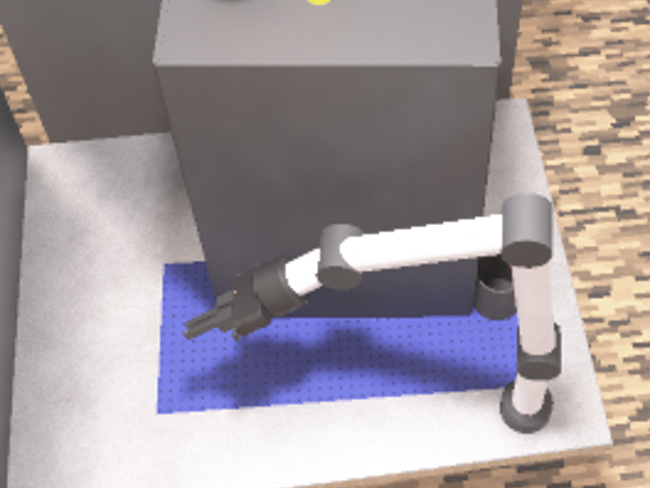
Work out how far the mug at x=498, y=279 is from the camera's viewpoint. [feet] About 5.8 feet
Work out how far the spot at pixel x=215, y=277 is from the camera's viewpoint. [feet] About 5.4 feet
Work out how far the spot at pixel x=493, y=94 is from the camera's viewpoint. [feet] About 4.2 feet
Work out how far the spot at pixel x=469, y=181 is from the camera's viewpoint. [feet] About 4.7 feet
